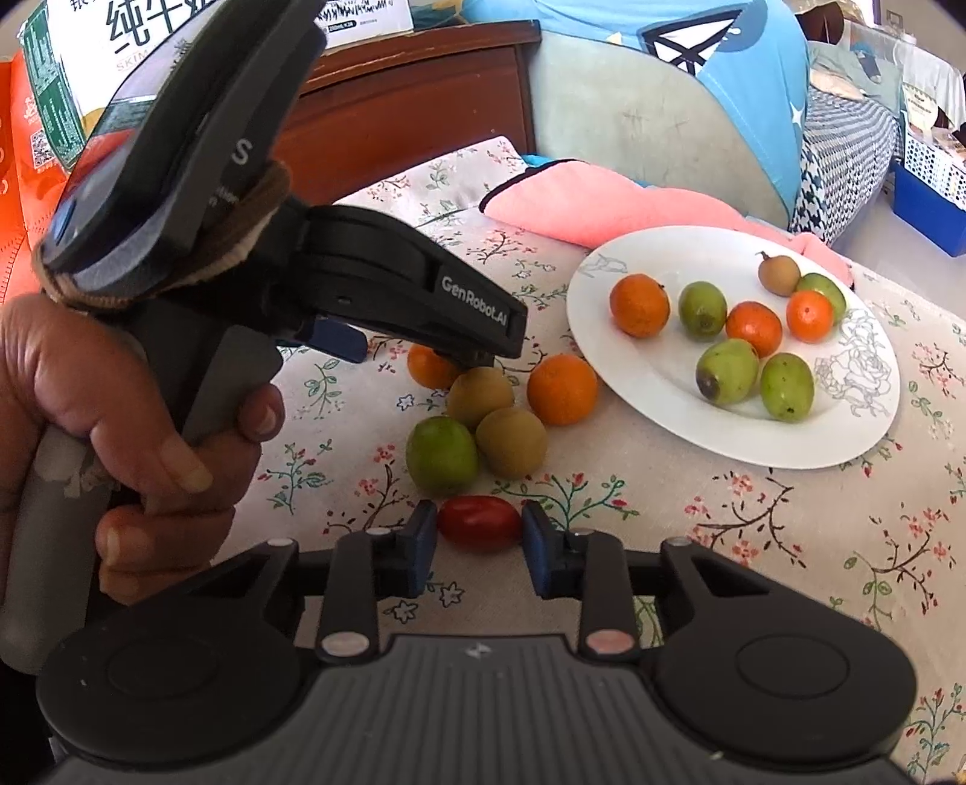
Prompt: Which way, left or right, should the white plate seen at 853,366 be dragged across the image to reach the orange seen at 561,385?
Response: left

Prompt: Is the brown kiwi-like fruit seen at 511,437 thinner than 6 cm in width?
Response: yes

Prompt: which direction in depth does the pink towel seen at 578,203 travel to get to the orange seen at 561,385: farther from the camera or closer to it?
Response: closer

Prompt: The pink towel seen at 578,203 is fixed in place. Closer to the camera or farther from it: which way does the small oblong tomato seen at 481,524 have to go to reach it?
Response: farther

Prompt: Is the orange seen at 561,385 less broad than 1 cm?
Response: no

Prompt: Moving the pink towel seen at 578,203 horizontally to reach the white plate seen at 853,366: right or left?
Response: right

